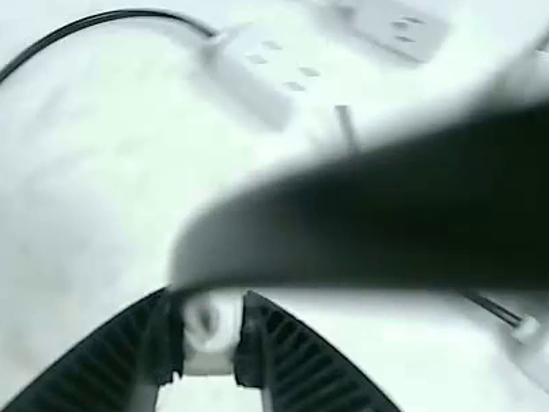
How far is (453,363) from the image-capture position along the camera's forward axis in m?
0.261

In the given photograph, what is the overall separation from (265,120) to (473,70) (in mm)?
125

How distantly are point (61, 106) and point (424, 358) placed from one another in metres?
0.195

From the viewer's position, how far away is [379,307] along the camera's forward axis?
0.267 meters

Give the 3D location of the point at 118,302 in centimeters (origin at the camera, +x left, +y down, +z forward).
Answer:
(6.2, 3.9, 24.3)

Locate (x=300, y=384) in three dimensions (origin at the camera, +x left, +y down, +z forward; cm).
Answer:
(-0.4, 3.0, 10.4)

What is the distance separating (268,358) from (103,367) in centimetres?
2.9

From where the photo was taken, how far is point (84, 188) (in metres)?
0.264

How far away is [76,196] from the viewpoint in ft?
0.859

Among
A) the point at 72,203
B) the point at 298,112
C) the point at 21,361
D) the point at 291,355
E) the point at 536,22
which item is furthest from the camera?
the point at 536,22

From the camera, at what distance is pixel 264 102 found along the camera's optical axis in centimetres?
28.8

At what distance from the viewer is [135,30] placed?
0.313 m

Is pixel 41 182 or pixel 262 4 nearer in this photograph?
pixel 41 182

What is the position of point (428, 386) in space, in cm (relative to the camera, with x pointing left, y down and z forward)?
(-6.2, 7.3, 25.4)

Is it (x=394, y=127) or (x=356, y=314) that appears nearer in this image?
(x=356, y=314)

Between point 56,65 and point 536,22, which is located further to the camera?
point 536,22

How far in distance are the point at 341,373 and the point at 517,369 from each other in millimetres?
186

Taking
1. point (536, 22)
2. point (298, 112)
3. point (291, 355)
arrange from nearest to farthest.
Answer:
point (291, 355), point (298, 112), point (536, 22)

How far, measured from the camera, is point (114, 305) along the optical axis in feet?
0.795

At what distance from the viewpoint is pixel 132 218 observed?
0.262 meters

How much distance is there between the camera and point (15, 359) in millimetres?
225

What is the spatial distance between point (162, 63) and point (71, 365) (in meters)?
0.224
